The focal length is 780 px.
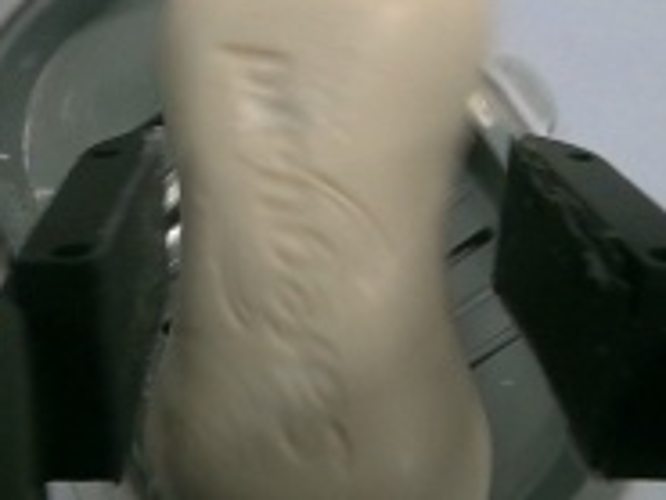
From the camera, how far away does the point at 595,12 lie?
0.591 feet

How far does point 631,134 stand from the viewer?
7.00 inches

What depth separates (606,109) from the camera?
17.8 centimetres

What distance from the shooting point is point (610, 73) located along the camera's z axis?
17.9 cm

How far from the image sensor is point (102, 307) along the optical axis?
0.072 meters

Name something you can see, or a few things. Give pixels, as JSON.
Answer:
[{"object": "cream soap bar", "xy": [325, 250]}, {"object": "grey soap dish", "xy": [9, 88]}]

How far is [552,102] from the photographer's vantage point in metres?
0.176
